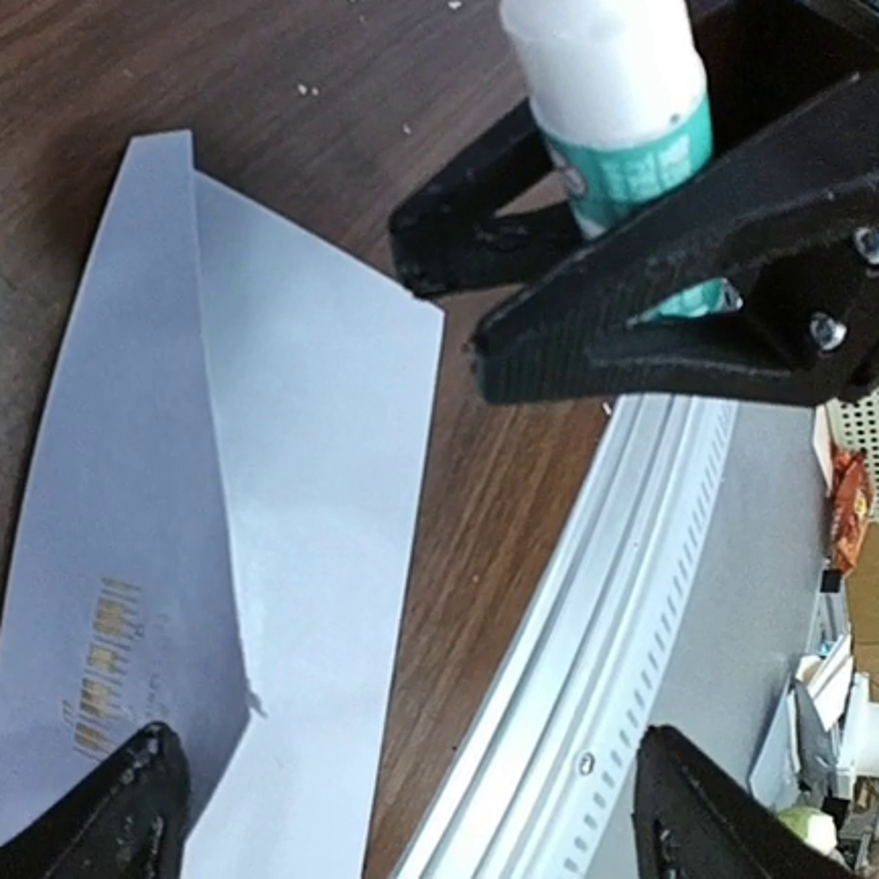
The horizontal and vertical correction to target the thin brighter white strip is 0.047 m right and 0.145 m down.
The arm's lateral step to align the jaws with the glue stick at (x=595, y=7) is 0.019 m right.
The TCP, moving up or down in the tool frame to center on the glue stick, needs to go 0.100 m up.
Depth-wise, along the approach, the glue stick lies in front of the fingers by 0.010 m.
